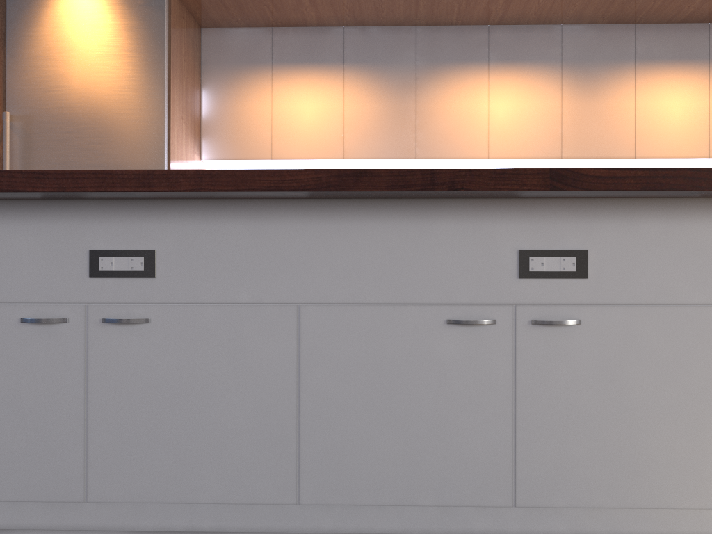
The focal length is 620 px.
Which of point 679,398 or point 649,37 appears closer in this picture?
point 679,398

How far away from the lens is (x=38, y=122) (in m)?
3.58

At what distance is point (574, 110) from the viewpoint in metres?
4.11

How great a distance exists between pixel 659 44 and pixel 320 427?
150 inches

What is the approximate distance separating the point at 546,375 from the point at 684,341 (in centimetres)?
33

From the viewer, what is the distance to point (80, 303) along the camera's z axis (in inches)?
58.9

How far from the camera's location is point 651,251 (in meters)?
1.46

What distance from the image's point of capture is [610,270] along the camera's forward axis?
1.46m

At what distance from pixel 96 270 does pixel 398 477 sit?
882 mm

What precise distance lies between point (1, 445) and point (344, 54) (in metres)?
3.34

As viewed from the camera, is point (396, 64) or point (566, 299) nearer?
point (566, 299)

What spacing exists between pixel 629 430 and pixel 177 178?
1.20m

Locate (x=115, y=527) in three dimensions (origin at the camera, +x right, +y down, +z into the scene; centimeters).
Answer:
(-65, 60, 149)

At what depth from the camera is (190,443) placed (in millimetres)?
1485

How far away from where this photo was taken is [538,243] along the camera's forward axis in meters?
1.47

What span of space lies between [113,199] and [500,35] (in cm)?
333

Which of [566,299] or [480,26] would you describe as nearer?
[566,299]

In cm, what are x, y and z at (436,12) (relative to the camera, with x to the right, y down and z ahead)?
(34, -171, 393)

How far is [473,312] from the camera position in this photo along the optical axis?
147cm

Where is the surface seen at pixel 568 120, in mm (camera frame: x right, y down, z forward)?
(1241, -1066, 4108)

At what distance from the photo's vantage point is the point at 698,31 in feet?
13.4
